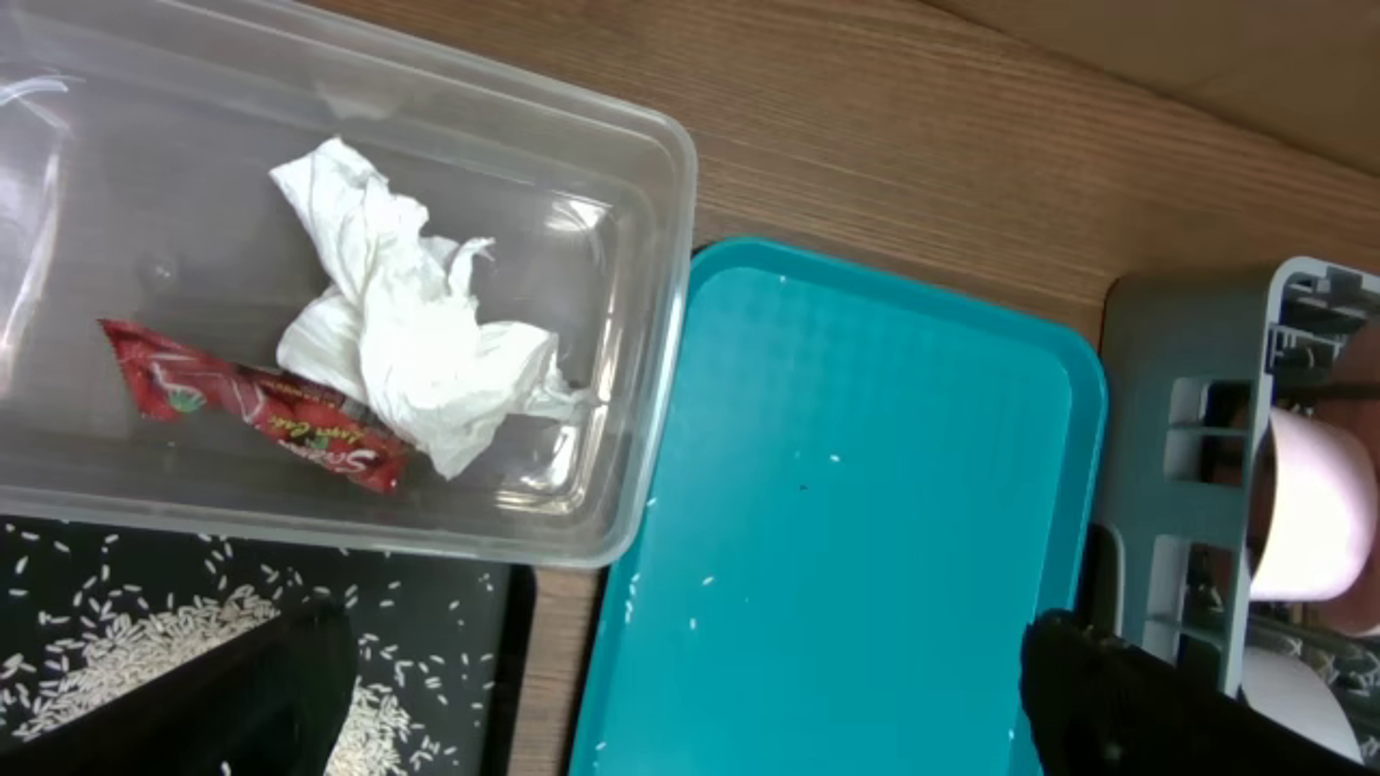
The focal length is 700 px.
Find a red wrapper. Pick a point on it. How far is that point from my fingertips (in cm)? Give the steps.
Where the fingertips would meet: at (687, 638), depth ≈ 9.5 cm
Red wrapper: at (180, 380), depth ≈ 30.0 cm
Forward = object depth − fingertip depth = 30.0 − 9.5 = 20.5 cm
Right of the fingertips ≈ -22.2 cm
Down from the fingertips ≈ -3.8 cm
Straight-line distance = √(forward² + right² + down²) = √(20.5² + (-22.2)² + (-3.8)²) = 30.5 cm
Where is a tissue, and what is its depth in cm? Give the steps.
Location: (384, 341)
Edges: (354, 397), (458, 243)
Size in the image = √((458 − 354)² + (397 − 243)²) = 186 px
True size ≈ 8.7 cm
Distance = focal length × true size ÷ size in the image = 700 × 8.7 ÷ 186 = 32.7 cm
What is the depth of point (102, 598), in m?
0.31
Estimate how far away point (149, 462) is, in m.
0.31
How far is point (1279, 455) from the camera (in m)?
0.37
